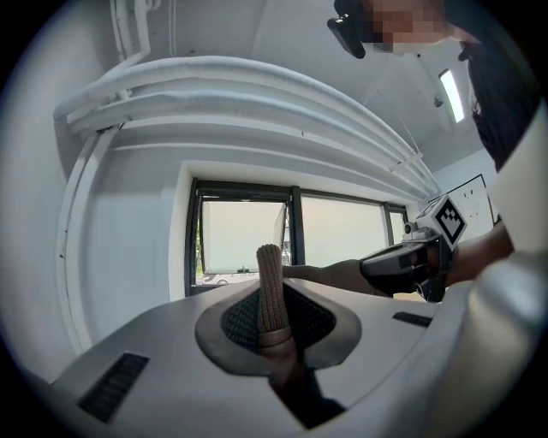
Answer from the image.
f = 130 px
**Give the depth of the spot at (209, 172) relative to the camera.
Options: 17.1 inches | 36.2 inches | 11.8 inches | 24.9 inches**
36.2 inches

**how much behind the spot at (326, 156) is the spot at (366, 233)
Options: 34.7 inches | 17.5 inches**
17.5 inches

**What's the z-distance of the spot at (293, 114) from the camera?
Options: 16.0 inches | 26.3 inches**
26.3 inches

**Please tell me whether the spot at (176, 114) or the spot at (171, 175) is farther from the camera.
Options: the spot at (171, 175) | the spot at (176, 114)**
the spot at (171, 175)

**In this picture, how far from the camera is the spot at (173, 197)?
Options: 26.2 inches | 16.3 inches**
26.2 inches

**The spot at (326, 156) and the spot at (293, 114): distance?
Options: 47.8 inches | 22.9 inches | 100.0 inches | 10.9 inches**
22.9 inches

